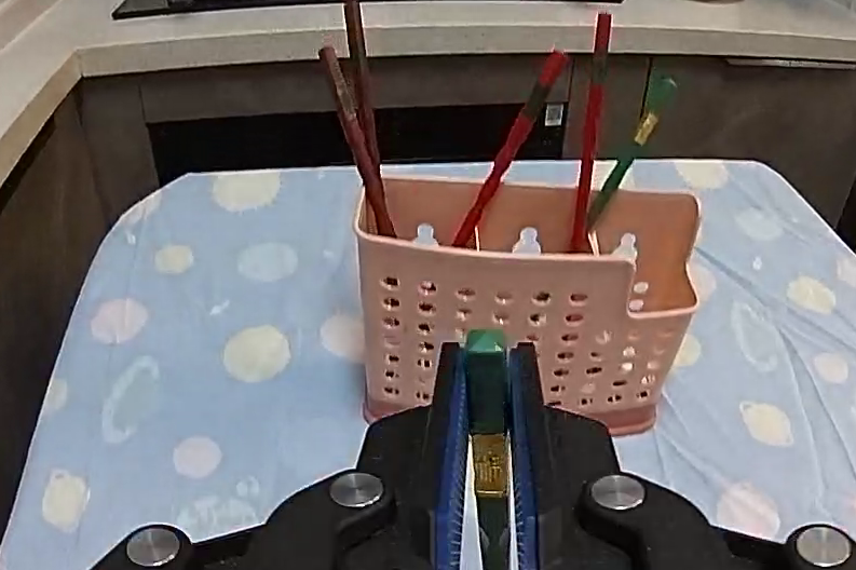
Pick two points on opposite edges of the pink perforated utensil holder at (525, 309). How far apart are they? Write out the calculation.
Actual size ≈ 17.7 cm
Opposite edges: (361, 291), (693, 315)
Apparent size = √((693 − 361)² + (315 − 291)²) = 333 px
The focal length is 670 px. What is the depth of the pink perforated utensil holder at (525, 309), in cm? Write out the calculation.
Distance = focal length × actual size ÷ apparent size = 670 × 17.7 ÷ 333 = 35.6 cm
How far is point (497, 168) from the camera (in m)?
0.359
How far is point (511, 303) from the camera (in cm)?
32.8
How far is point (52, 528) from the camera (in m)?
0.284
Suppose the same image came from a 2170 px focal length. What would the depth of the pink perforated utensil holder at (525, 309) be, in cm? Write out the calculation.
Distance = focal length × actual size ÷ apparent size = 2170 × 17.7 ÷ 333 = 115.3 cm
